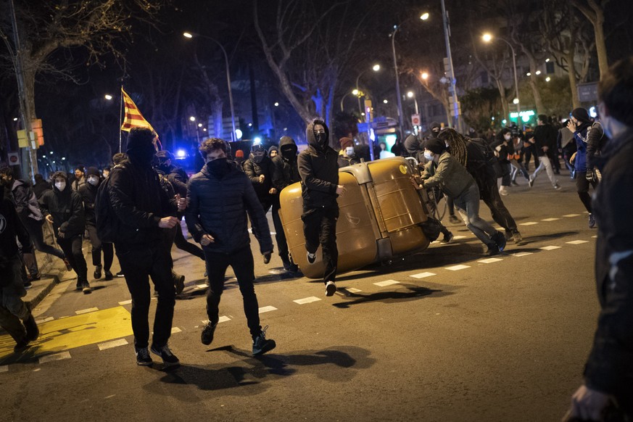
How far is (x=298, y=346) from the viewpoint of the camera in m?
5.83

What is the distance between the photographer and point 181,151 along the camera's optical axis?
2658 cm

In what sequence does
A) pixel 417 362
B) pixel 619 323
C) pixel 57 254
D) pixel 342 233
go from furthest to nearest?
1. pixel 57 254
2. pixel 342 233
3. pixel 417 362
4. pixel 619 323

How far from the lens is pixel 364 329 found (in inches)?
241

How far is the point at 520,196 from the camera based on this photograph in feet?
55.7

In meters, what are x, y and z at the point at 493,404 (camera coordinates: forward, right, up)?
(4.05, 1.08, -1.18)

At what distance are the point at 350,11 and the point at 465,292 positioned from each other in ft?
97.3

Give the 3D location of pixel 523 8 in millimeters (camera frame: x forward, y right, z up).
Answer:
(41656, 12938, 12688)

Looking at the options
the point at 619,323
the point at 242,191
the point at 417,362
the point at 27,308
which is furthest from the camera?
the point at 27,308

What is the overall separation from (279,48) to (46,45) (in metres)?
15.7

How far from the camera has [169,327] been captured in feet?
18.8

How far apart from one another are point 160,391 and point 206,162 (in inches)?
79.1

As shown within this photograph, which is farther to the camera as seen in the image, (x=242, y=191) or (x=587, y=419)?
(x=242, y=191)

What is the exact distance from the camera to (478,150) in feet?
32.4

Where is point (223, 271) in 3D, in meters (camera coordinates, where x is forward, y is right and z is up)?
(5.93, -0.83, -0.54)

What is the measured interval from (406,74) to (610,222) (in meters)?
55.6

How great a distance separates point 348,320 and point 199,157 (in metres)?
6.03

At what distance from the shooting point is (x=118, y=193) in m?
5.43

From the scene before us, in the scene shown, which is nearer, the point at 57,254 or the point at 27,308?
the point at 27,308

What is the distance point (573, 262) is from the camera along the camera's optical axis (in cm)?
812

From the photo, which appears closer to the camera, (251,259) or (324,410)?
(324,410)

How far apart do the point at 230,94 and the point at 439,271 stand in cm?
3957

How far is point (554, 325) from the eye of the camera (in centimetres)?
554
